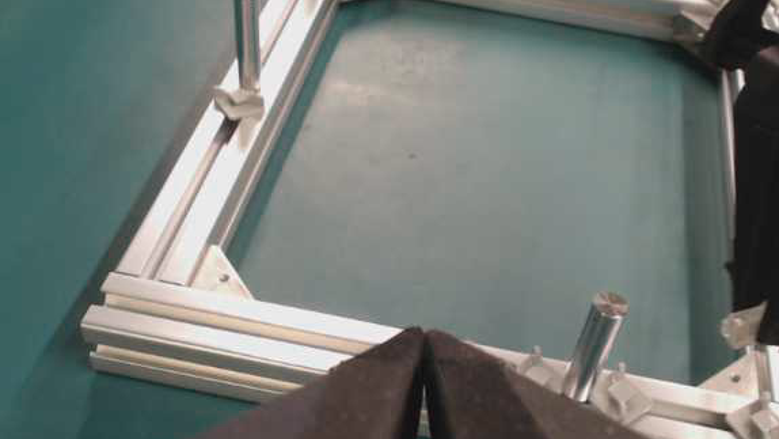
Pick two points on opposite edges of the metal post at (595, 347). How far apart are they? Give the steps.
Physical size ≈ 1.2 cm
Edges: (579, 340), (610, 353)
Apparent size = √((610 − 579)² + (353 − 340)²) = 34 px
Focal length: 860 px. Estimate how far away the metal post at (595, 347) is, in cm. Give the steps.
Distance = focal length × physical size / apparent size = 860 × 1.2 / 34 = 30.4 cm
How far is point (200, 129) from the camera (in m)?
0.420
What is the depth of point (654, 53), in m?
0.551
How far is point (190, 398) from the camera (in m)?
0.351
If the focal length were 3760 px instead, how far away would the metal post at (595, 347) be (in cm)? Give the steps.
Distance = focal length × physical size / apparent size = 3760 × 1.2 / 34 = 132.7 cm
